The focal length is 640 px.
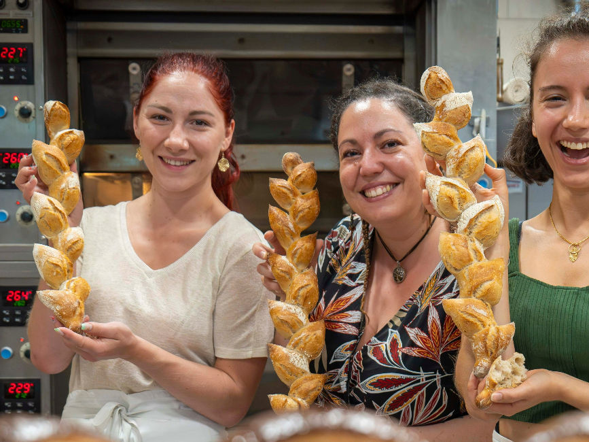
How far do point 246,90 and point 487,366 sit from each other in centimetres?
188

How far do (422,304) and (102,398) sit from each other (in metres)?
0.86

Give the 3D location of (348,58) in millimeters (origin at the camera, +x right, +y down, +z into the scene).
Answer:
(229, -681, 2654)

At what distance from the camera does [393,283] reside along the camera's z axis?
5.39ft

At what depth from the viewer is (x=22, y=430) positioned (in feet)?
1.35

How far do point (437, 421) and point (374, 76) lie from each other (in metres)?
1.60

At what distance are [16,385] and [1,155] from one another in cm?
88

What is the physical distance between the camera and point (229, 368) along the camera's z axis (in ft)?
5.53

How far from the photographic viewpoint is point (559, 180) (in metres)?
1.29

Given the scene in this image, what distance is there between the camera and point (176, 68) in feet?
5.67

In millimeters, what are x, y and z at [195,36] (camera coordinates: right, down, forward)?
(-400, -756, 2661)

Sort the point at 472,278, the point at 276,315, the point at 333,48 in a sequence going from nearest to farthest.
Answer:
the point at 472,278 → the point at 276,315 → the point at 333,48

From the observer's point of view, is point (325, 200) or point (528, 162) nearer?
point (528, 162)

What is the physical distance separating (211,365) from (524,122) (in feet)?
3.34

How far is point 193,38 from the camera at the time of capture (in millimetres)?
2662

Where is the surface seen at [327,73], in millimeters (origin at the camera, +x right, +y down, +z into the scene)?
(139, -619, 2677)

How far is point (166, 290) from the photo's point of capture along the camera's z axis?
1709 mm

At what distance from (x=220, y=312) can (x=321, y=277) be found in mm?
294

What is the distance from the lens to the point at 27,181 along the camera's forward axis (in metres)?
1.64

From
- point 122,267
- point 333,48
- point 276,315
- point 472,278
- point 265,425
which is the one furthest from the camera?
point 333,48

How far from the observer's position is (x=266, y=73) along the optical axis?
8.81 ft

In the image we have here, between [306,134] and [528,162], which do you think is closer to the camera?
[528,162]
